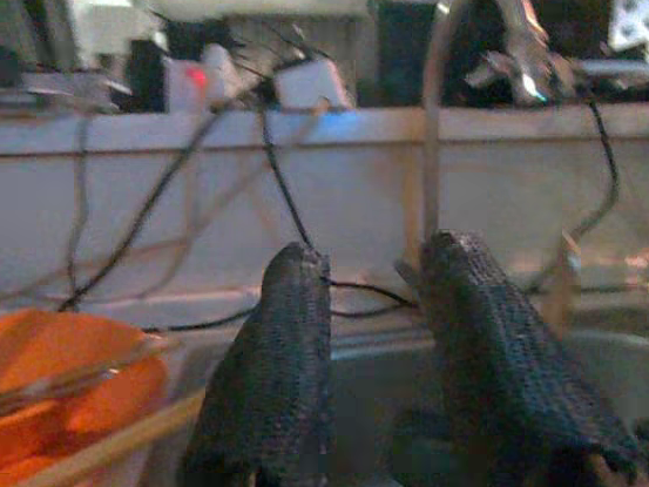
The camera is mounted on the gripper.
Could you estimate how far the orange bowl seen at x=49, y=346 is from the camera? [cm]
39.2 centimetres
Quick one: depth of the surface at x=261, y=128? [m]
0.490 metres
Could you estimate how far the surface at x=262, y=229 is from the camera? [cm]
51.9 centimetres
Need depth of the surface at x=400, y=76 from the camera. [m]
0.551 metres
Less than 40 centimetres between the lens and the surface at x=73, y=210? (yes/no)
no
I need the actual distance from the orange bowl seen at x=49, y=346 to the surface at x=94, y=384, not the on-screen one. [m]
0.080 metres
